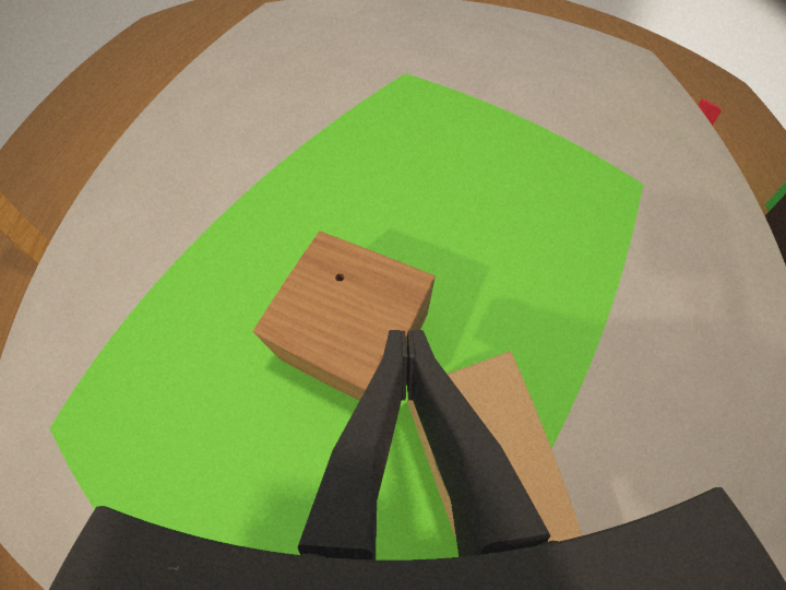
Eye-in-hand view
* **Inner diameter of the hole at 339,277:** 0.004 m
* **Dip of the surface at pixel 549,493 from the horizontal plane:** 0°
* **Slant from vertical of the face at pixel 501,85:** 90°
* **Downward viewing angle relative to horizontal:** 63°
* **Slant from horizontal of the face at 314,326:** 0°
